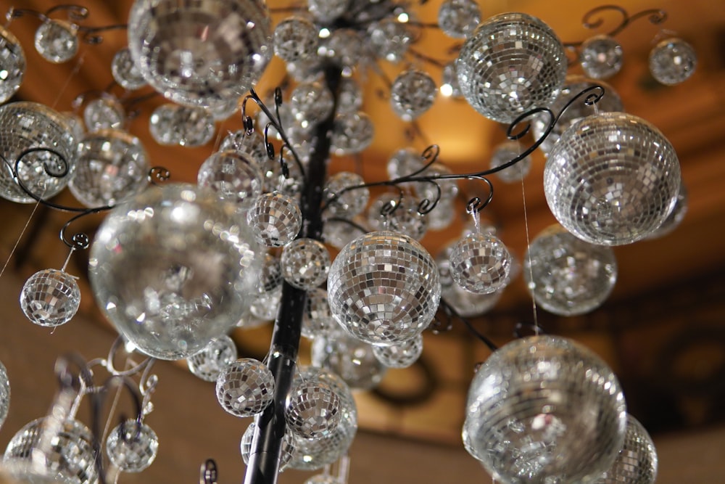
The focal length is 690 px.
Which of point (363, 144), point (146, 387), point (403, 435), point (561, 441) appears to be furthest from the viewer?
point (403, 435)

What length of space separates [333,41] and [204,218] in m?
1.39

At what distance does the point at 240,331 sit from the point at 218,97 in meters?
4.01

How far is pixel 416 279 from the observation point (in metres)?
1.37

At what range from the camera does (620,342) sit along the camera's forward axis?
18.6ft

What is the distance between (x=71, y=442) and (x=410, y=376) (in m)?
4.19

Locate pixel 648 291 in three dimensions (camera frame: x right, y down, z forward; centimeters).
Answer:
(242, 42, 579)

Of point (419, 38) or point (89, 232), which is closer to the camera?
point (419, 38)

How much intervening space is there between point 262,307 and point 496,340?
4070 mm

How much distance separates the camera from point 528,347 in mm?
1169

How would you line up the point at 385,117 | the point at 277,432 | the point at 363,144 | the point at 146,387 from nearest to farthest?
the point at 277,432 → the point at 146,387 → the point at 363,144 → the point at 385,117

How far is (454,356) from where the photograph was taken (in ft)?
18.7

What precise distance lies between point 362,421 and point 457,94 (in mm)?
3344

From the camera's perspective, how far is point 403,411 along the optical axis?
5328 millimetres

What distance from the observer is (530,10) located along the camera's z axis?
5.52 meters

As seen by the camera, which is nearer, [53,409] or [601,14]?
[53,409]

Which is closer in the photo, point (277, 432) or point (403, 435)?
point (277, 432)

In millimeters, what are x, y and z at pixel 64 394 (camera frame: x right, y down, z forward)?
(-514, 263, 1183)

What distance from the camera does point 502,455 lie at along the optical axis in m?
1.17

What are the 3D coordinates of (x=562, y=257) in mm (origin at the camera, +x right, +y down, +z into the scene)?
(595, 45, 2033)

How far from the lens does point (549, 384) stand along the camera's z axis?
3.66ft

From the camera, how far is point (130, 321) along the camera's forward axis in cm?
111

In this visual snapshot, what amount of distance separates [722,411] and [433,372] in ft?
6.94
